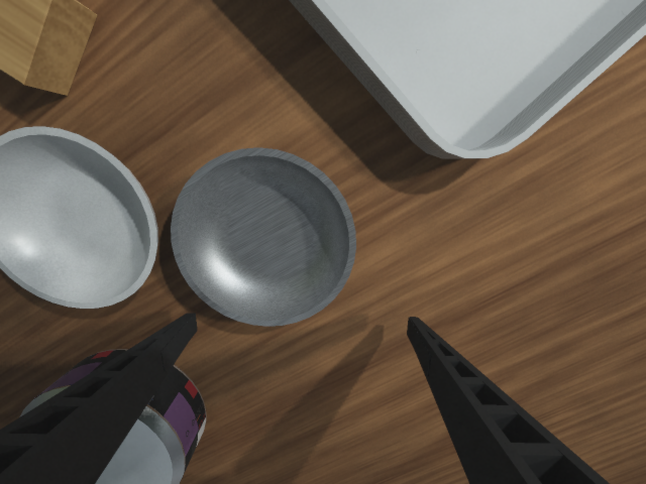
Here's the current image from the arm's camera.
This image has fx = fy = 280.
### gripper pushed 31 mm where it points... still short of the bowl at pixel x=72, y=219?
no

### Give the horizontal offset in the image from the fingertips to the bowl at pixel x=72, y=219. I need it in millimetres. Reply in plain English.
112 mm to the left or so.

### Is the bowl at pixel x=263, y=237 inside 23 mm of the manipulator's finger tips?
no

### Sideways move to line up with point x=326, y=167, please. I need it in millimetres. Reply in plain English.
Should be 12 mm to the right.

### Quick one: lateral offset from the jaws to point x=82, y=252 in millimetres? Reply in plain English.
For point x=82, y=252: 111 mm to the left.

### how much to nudge the hand left or right for point x=629, y=360
I need it in millimetres. Reply in plain English.
Roughly 183 mm to the right for point x=629, y=360.

